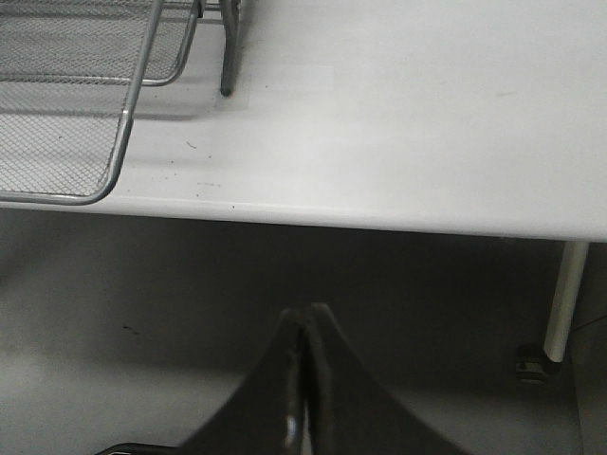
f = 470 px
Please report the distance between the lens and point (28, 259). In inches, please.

Close to 46.6 inches.

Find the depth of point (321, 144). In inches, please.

15.6 inches, roughly.

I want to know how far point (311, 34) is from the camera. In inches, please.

Approximately 17.7 inches.

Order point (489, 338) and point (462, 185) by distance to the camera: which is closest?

point (462, 185)

